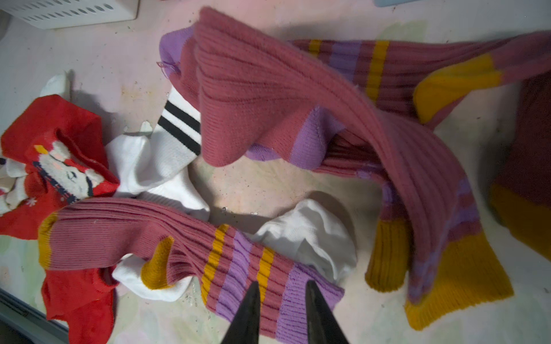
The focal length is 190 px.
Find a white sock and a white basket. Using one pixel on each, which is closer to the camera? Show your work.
White sock: at (307, 234), depth: about 15.8 cm
White basket: at (96, 15), depth: about 23.9 cm
Comparison: 15.8 < 23.9
Closer to the camera: white sock
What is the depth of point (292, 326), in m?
0.156
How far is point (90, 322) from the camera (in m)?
0.222
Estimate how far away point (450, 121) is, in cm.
14.5
